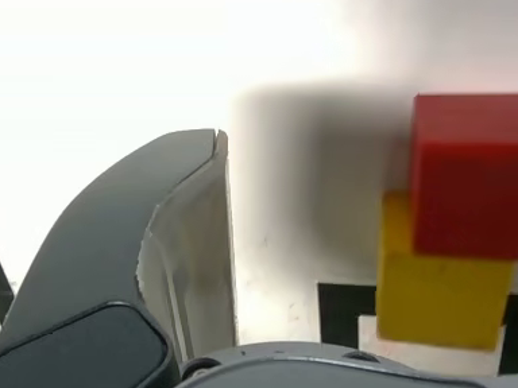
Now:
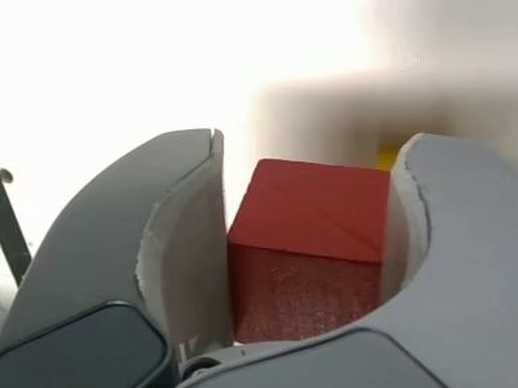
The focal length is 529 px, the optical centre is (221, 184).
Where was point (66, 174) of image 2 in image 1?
[49, 214]
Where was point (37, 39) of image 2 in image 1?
[13, 76]
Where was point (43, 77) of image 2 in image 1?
[22, 115]
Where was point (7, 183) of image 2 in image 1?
out of view
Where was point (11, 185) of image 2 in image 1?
out of view
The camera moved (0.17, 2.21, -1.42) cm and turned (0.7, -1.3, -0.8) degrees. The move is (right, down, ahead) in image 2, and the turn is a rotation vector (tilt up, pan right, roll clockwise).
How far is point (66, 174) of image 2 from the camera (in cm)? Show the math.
In image 1: (49, 214)
Lens distortion: small
With the camera's turn undone = (49, 214) rotated by (-0.7, 1.3, 0.8) degrees = (62, 218)
Disparity in y = 218 − 174 = 44 px
Pixels from centre = 218 − 184 = 34 px
Depth = (focal length × move down − pixels from centre × move ahead) / disparity = (529 × 2.21 − 34 × (-1.42)) / 44 = (1169.09 − (-48.28)) / 44 = 1217.37 / 44 = 27.7 cm
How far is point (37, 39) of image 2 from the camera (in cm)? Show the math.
In image 1: (13, 76)
Lens distortion: small
With the camera's turn undone = (13, 76) rotated by (-0.7, 1.3, 0.8) degrees = (29, 81)
Disparity in y = 81 − 39 = 42 px
Pixels from centre = 81 − 184 = -103 px
Depth = (focal length × move down − pixels from centre × move ahead) / disparity = (529 × 2.21 − (-103) × (-1.42)) / 42 = (1169.09 − 146.26) / 42 = 1022.83 / 42 = 24.4 cm
